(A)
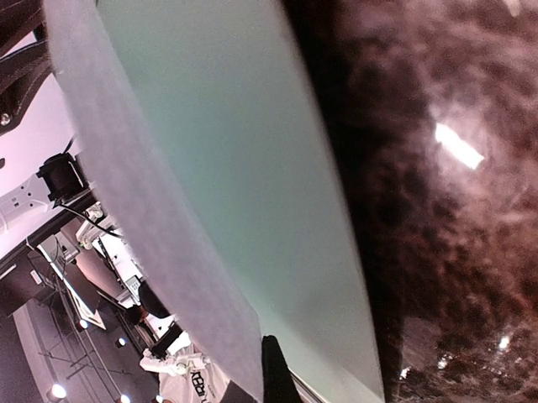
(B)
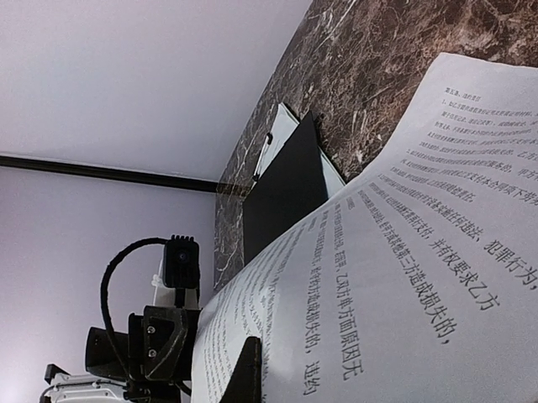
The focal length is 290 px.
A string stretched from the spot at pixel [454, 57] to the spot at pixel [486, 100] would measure 49 millimetres.
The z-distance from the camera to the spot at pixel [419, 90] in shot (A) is 20 millimetres.
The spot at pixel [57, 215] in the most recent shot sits 815 millimetres from the camera.
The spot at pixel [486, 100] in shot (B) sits 130 millimetres from the camera.
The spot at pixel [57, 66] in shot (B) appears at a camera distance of 503 millimetres.
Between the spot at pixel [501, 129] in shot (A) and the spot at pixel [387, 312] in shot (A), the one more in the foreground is the spot at pixel [501, 129] in shot (A).
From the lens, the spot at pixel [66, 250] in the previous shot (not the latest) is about 868 millimetres away.
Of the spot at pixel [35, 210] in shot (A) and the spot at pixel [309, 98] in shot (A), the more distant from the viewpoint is the spot at pixel [35, 210] in shot (A).
